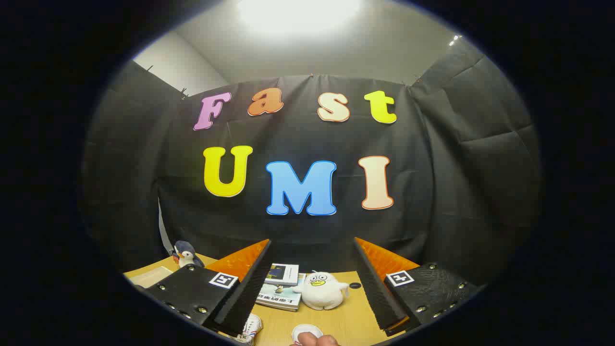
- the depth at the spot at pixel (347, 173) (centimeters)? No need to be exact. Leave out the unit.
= 79
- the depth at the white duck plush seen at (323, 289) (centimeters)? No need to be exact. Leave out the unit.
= 38
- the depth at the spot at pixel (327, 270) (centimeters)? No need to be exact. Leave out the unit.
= 73
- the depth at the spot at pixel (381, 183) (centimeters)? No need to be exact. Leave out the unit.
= 76
